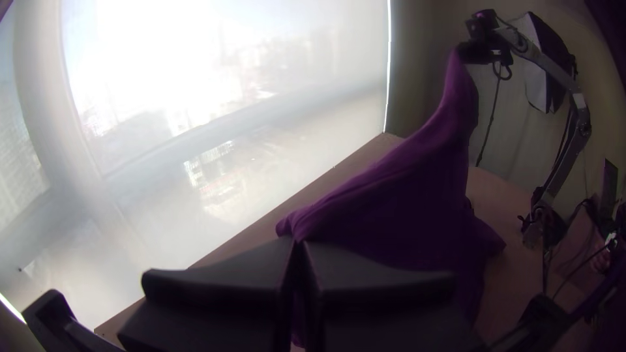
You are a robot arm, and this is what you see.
**Question:** Does the spot at (x=414, y=67) lie farther from the camera than the spot at (x=488, y=208)? (yes/no)
**Answer:** Yes

**Question:** How far is the spot at (x=182, y=105) to the spot at (x=233, y=137)?
**Answer:** Approx. 17.1 cm

**Question:** Roughly how much farther back than the spot at (x=143, y=42) is the spot at (x=162, y=238)?
**Answer:** Approx. 18.7 cm

**Question:** From the camera's viewpoint, is the spot at (x=233, y=137) closer in than the spot at (x=182, y=105)? (yes/no)
**Answer:** No

**Question:** Please tell me the depth of the spot at (x=222, y=127) as seen from the camera.
**Answer:** Approx. 54.4 cm

